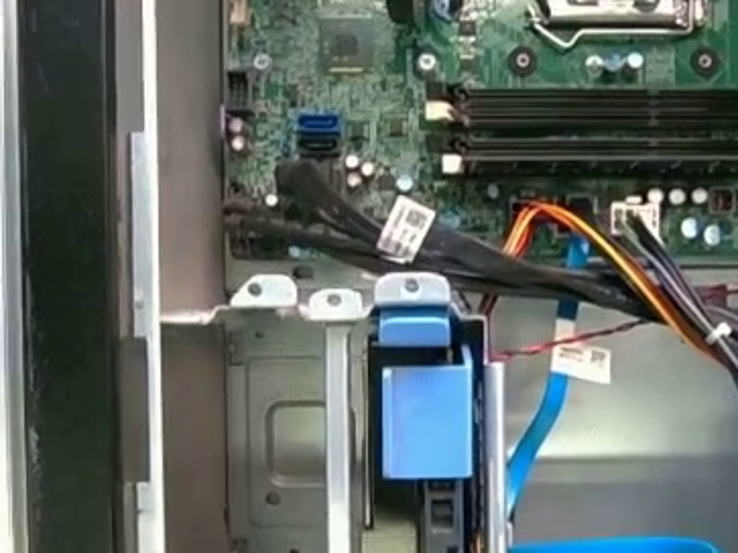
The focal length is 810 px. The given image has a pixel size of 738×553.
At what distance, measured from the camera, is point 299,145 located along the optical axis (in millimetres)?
322

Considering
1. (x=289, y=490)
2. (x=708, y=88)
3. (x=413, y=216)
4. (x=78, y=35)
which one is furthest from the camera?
(x=289, y=490)

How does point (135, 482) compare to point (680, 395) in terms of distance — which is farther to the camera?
point (680, 395)

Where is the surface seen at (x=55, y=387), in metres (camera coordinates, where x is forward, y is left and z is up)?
(0.174, 0.065, -0.023)

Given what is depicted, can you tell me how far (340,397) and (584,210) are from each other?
142 millimetres

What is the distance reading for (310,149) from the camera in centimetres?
32.4

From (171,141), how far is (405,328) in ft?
0.427

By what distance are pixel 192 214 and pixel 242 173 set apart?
1.68 inches

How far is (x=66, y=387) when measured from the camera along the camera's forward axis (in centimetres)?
17.4

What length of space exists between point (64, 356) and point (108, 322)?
0.012 metres

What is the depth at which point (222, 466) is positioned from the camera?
33.0 centimetres

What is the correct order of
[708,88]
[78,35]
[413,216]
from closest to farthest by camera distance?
[78,35] → [413,216] → [708,88]

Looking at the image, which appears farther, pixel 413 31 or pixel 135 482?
pixel 413 31

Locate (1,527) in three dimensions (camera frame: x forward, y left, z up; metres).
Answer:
(0.352, 0.156, -0.107)

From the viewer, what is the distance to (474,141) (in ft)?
1.039

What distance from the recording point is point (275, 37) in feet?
1.089

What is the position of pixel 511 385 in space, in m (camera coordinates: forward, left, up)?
(0.337, -0.061, -0.046)

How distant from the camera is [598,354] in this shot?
0.286 meters

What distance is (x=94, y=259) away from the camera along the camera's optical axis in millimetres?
175

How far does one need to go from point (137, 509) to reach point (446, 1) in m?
0.234

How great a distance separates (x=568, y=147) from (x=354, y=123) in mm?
85

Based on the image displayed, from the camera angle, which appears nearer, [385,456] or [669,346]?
[385,456]

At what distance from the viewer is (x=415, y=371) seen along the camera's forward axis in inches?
7.33
